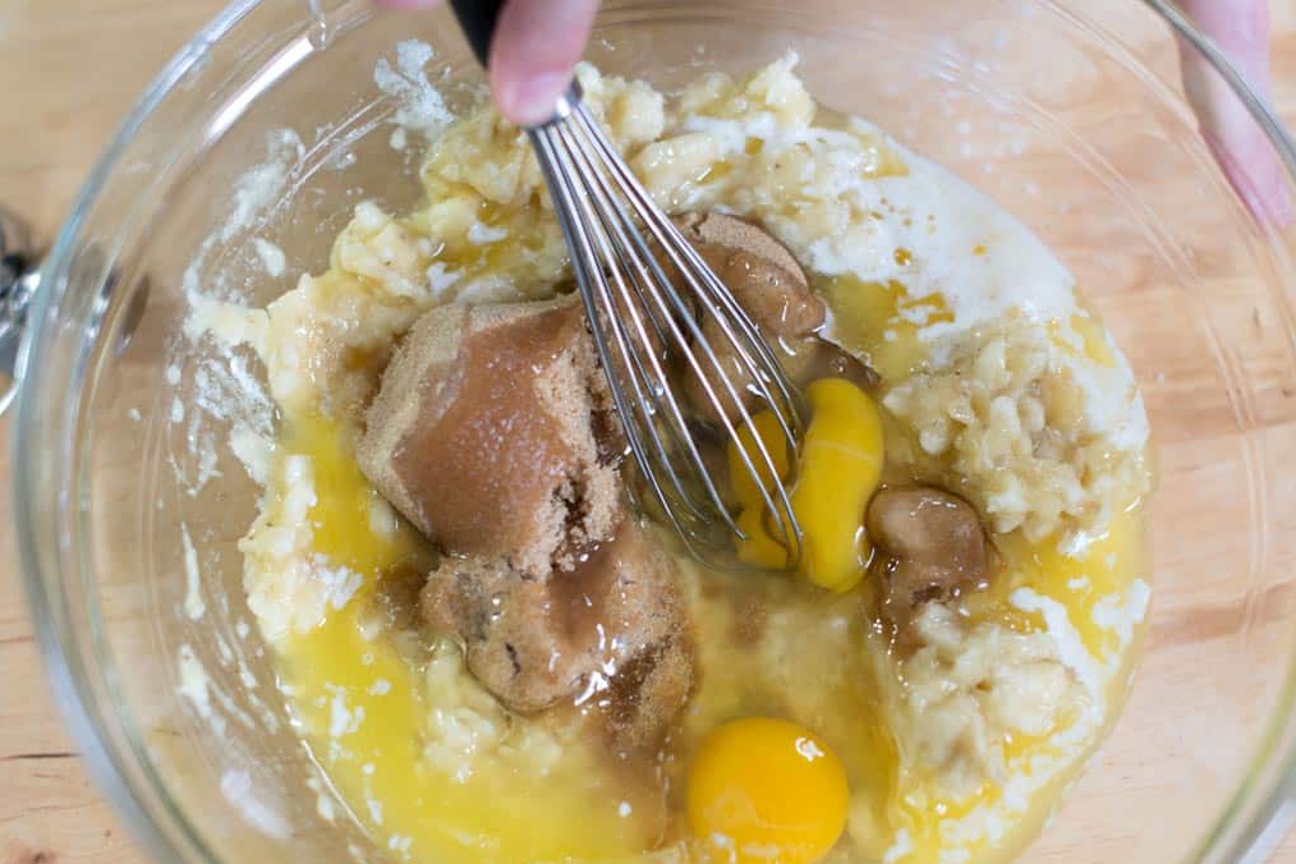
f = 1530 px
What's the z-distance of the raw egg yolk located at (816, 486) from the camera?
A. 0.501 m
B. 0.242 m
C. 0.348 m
C
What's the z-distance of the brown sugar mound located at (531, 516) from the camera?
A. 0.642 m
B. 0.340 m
B
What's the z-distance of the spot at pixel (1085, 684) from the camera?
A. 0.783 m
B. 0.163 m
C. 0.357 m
C
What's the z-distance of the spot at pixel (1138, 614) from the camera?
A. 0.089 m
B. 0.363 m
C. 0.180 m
B
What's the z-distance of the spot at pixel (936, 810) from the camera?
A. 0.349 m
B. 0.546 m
A
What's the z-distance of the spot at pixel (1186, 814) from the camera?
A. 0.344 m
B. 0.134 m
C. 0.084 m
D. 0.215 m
A
